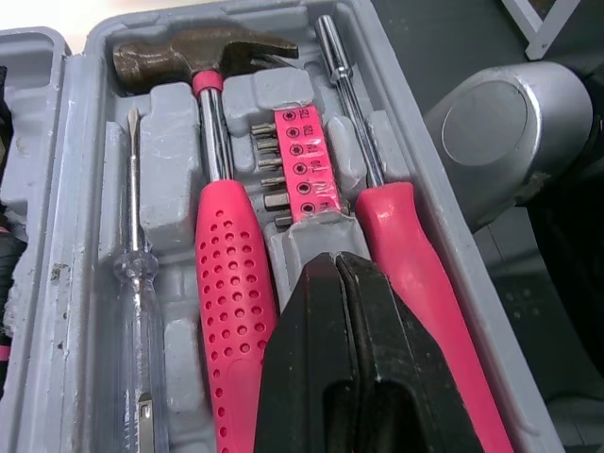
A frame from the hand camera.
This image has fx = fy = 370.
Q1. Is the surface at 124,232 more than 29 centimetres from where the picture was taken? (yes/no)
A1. no

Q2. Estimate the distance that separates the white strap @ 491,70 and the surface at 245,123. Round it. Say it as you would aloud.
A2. not in view

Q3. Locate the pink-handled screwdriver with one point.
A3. 416,256

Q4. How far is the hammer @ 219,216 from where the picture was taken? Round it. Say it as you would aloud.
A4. eleven centimetres

